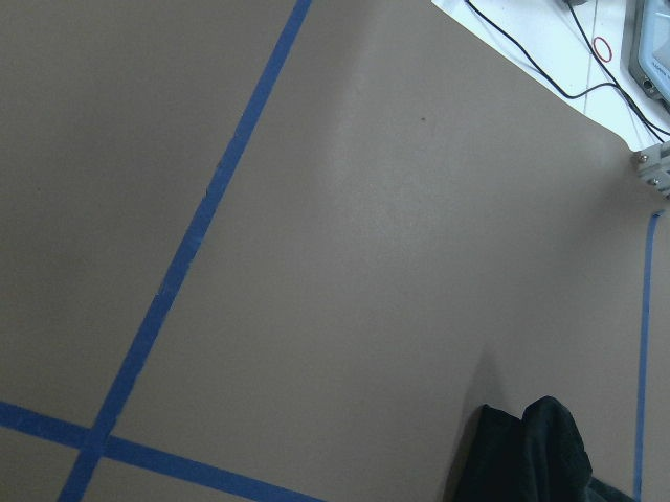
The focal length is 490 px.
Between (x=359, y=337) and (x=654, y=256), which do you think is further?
(x=654, y=256)

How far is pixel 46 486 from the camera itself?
223mm

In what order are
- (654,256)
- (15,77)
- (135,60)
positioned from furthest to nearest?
(654,256), (135,60), (15,77)

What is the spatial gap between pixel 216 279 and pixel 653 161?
1.458 ft

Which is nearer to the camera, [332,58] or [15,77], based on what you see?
[15,77]

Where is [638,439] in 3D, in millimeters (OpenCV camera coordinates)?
(254, 157, 407)

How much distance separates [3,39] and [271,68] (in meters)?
0.15

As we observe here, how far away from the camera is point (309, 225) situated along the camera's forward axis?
1.037ft

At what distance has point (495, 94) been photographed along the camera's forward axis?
1.410 feet

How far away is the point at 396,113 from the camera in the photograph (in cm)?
37.2

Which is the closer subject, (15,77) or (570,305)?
(15,77)

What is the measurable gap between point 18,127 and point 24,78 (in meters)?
0.03

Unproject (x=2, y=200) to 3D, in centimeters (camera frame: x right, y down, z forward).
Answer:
(-16.6, -2.7, 24.2)

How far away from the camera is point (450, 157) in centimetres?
38.7

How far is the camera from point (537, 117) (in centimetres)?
44.9

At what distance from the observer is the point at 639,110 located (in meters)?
0.73

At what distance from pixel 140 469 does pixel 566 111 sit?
464 mm

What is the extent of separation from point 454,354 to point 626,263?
229mm

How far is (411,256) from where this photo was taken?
34.7 centimetres

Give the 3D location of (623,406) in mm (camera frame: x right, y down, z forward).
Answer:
(242, 129, 409)

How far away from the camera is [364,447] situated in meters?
0.30

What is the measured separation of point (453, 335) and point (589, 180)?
23.2 centimetres

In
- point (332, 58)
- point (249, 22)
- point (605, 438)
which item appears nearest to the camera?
point (249, 22)
